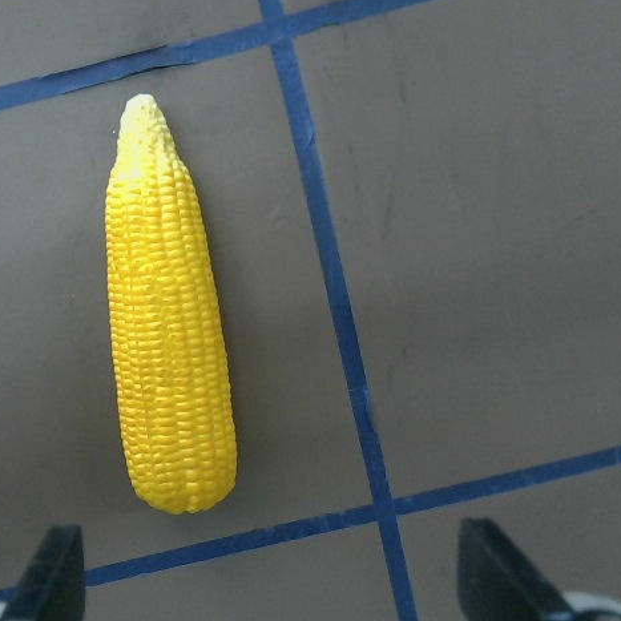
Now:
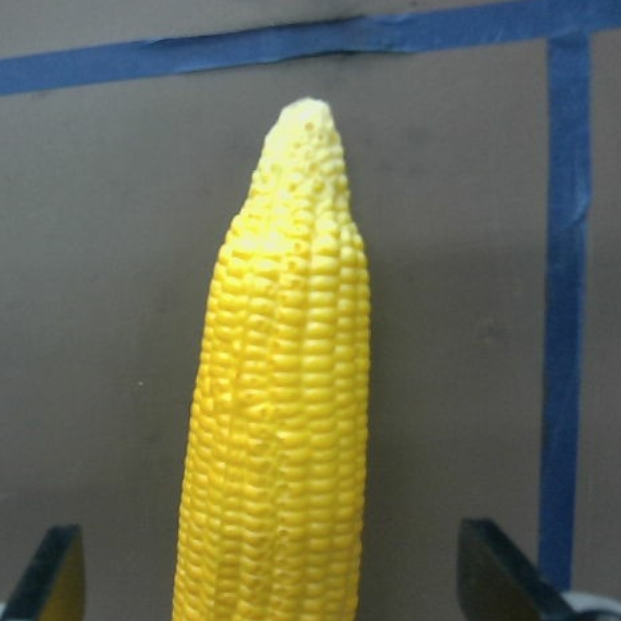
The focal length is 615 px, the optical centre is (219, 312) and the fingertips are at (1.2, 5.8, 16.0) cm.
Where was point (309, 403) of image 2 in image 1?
[172, 259]
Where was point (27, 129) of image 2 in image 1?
out of view
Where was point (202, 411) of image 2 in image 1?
[114, 283]
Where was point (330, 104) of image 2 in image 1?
[157, 98]
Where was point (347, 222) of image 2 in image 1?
[175, 159]
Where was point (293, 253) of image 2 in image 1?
[146, 176]
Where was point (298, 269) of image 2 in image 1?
[151, 185]
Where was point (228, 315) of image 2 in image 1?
[117, 220]
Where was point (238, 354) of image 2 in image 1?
[127, 240]
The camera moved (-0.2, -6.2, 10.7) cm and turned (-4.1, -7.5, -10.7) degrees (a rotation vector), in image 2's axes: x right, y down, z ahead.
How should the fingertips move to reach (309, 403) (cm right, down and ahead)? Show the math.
Match in image 1: (172, 259)
Lens distortion: small
Corrected for the turn = (172, 259) rotated by (4.1, 7.5, 10.7) degrees = (267, 214)
Disparity in y = 214 - 403 = -189 px
Pixels from centre = 214 - 312 = -98 px
Depth = (focal length · move down - pixels from centre · move ahead) / disparity = (615 · (-6.2) - (-98) · 10.7) / (-189) = (-3813 - (-1048.6)) / (-189) = -2764.4 / (-189) = 14.6 cm
Right of the camera = (x - centre x) · depth / focal length = (309 - 219) · 14.6 / 615 = 2.1 cm
Down from the camera = (y - centre y) · depth / focal length = (403 - 312) · 14.6 / 615 = 2.2 cm
From the fingertips = (right, down, depth) - fingertips = (2.1, 2.2, 14.6) - (1.2, 5.8, 16.0) = (0.9, -3.6, -1.4) cm
Between the fingers? no
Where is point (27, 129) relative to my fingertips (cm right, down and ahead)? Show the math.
Match in image 1: out of view, so can't triangulate
Depth ≈ 18.5 cm
Right of the camera = (x - centre x) · depth / focal length = (27 - 219) · 18.5 / 615 = -5.8 cm
Down from the camera = (y - centre y) · depth / focal length = (129 - 312) · 18.5 / 615 = -5.5 cm
From the fingertips = (right, down, depth) - fingertips = (-5.8, -5.5, 18.5) - (1.2, 5.8, 16.0) = (-7.0, -11.3, 2.5) cm
Between the fingers? no
